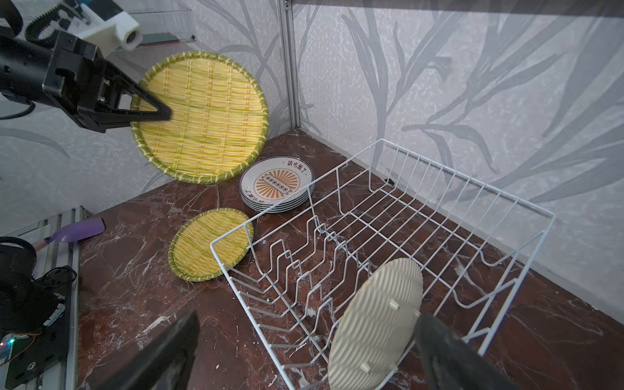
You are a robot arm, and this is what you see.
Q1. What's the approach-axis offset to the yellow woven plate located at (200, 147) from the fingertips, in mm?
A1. 242

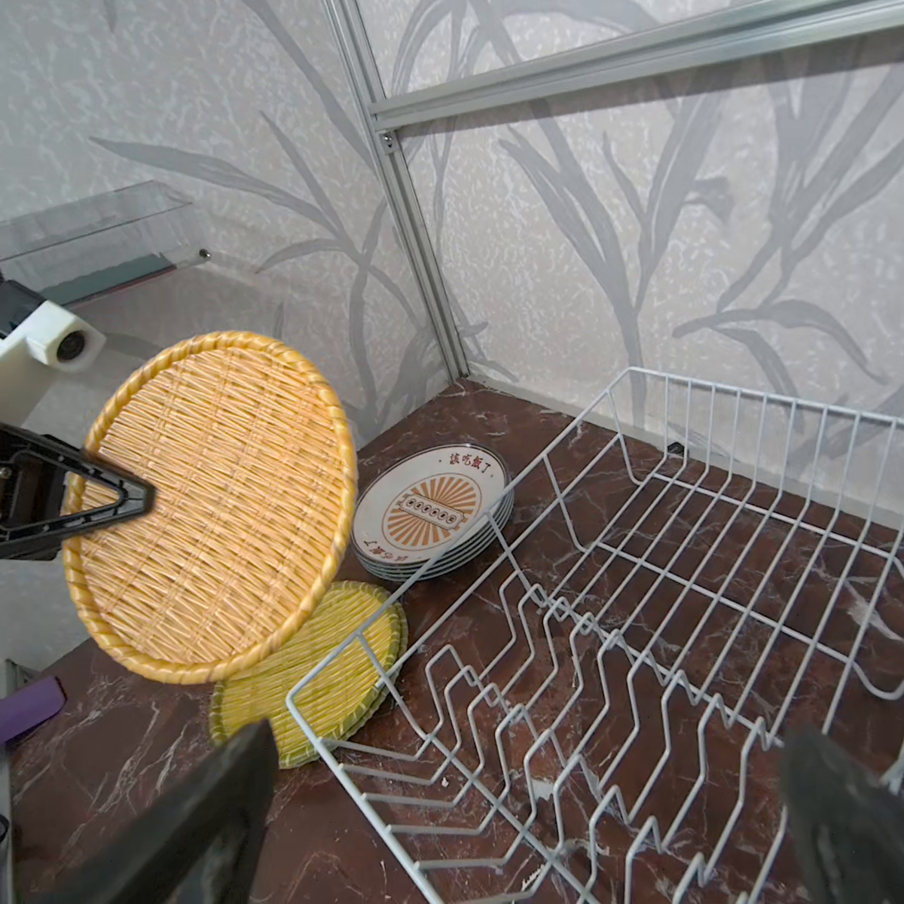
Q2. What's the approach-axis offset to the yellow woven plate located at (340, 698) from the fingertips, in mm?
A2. 250

